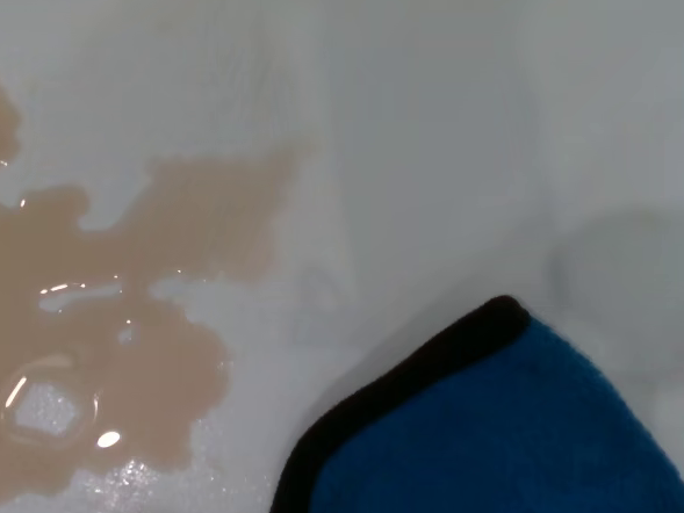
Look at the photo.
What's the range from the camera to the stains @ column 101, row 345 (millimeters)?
The depth at the stains @ column 101, row 345 is 187 mm.
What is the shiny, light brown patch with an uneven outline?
Spilled liquid
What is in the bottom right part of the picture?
It is a blue cloth with a black edge.
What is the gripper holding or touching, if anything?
No gripper fingers can be seen in the photo, so it isn't clear whether it is holding or touching anything.
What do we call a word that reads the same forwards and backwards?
It is called a palindrome.
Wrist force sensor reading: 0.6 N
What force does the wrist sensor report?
The wrist sensor reports a force of 0.6 N.
